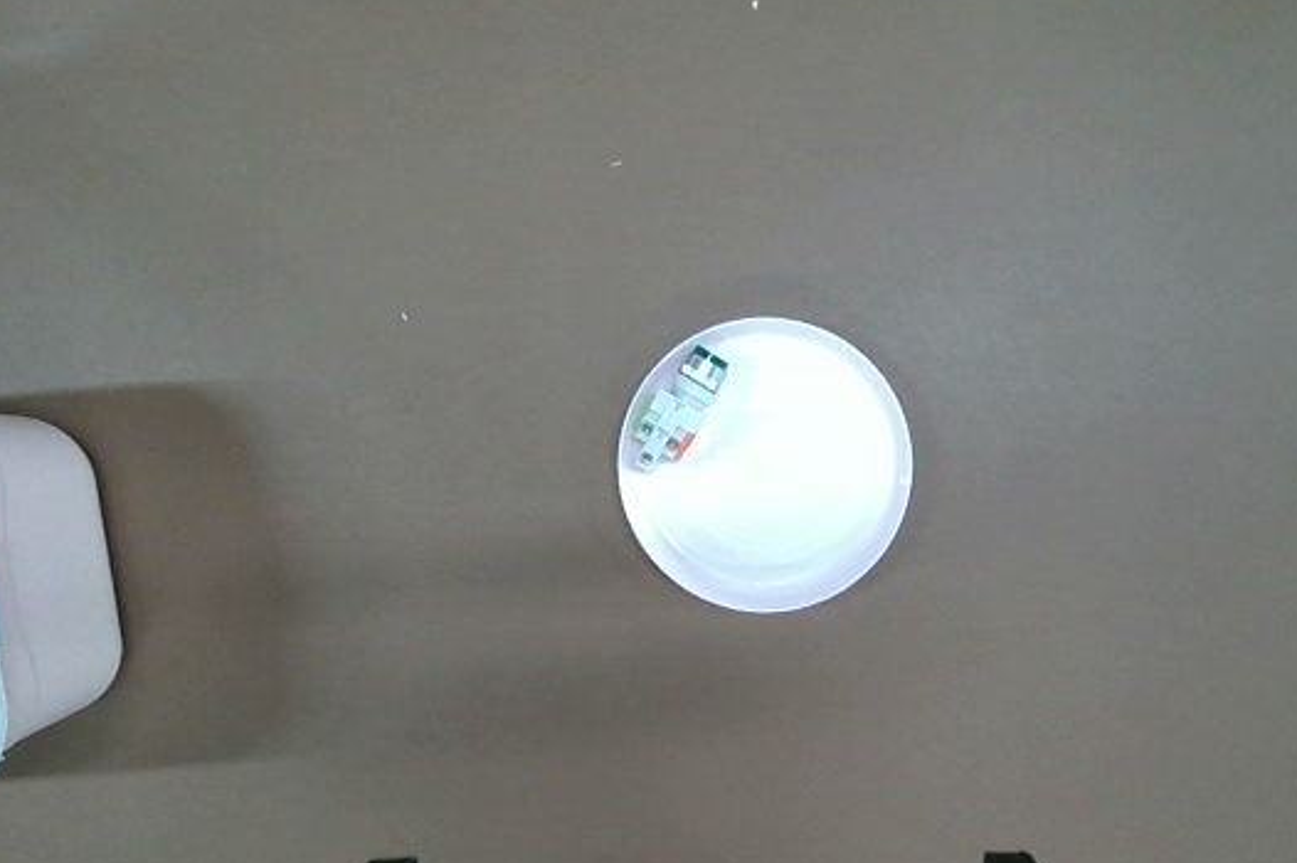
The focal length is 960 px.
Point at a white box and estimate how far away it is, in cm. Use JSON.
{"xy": [50, 647], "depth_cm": 55.9}
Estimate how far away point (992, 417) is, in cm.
60.5
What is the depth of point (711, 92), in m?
0.588
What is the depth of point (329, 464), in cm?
62.4
